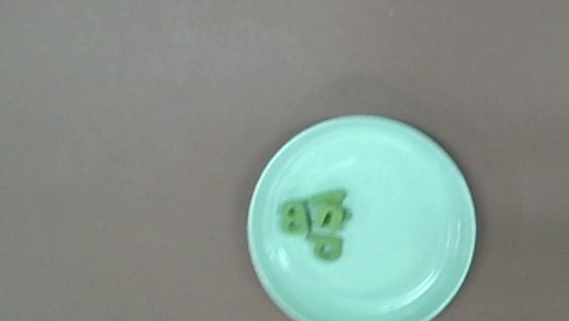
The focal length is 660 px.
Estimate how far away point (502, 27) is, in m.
0.573
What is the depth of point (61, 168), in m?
0.614
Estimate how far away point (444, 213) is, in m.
0.584
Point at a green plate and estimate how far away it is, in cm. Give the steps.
Location: (407, 228)
Opposite edges: (249, 229), (475, 229)
Size in the image = 475 - 249 = 226 px
True size: about 20.0 cm
Distance from the camera = focal length * true size / size in the image = 660 * 20.0 / 226 = 58.4 cm
